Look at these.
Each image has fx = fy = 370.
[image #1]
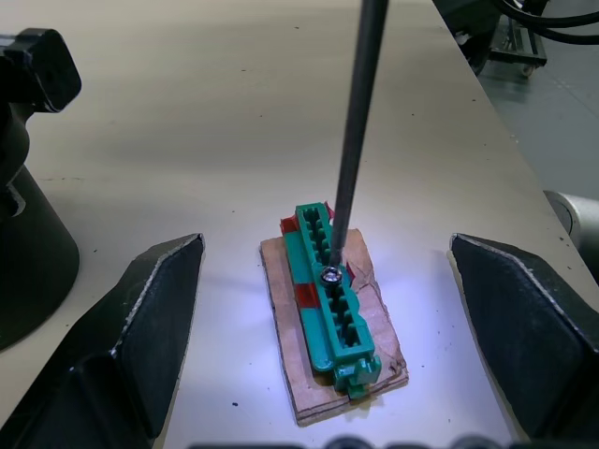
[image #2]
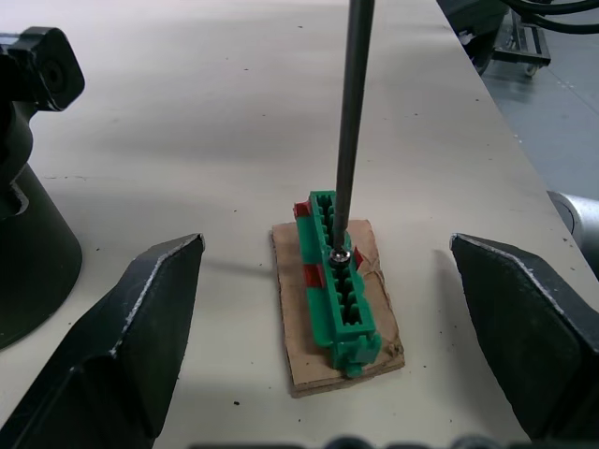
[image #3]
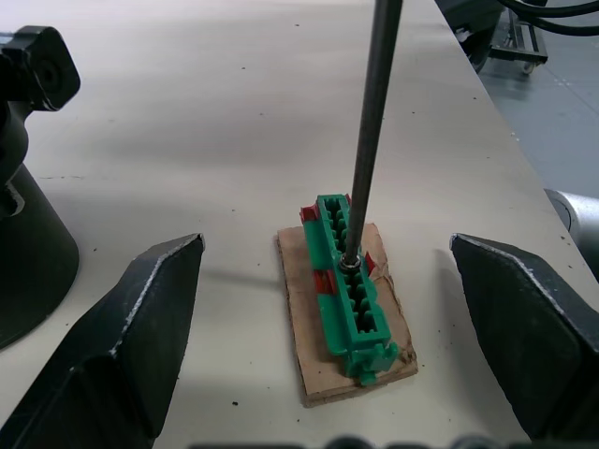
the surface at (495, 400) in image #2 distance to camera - 8.2 cm.
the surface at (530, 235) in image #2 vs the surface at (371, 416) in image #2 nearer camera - The surface at (371, 416) in image #2.
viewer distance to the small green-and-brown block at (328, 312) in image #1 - 8.3 cm.
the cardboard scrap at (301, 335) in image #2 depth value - 8.8 cm.
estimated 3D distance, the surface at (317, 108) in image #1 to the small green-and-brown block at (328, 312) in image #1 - 10.8 cm.
